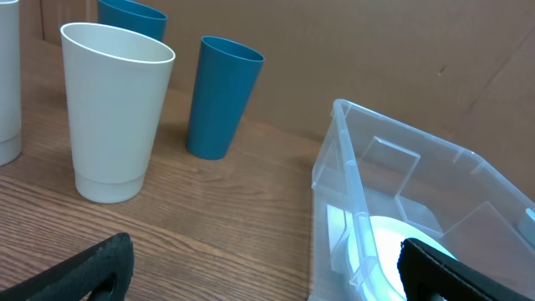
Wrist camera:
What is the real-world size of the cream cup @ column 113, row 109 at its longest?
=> 17.7 cm
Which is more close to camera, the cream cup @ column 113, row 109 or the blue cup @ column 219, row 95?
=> the cream cup
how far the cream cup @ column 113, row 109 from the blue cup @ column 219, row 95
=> 15.5 cm
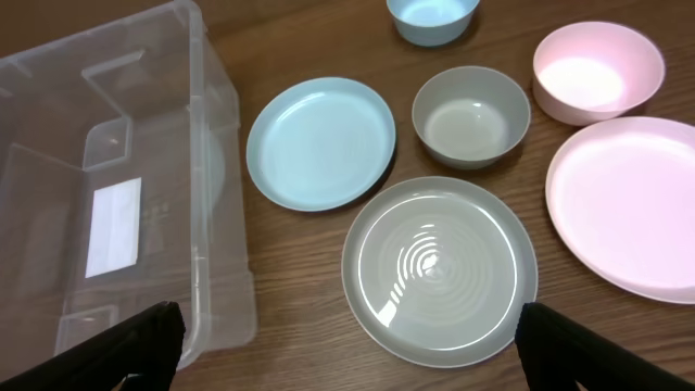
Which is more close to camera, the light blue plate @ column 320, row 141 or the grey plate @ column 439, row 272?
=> the grey plate
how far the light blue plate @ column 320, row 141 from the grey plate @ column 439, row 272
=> 21.4 cm
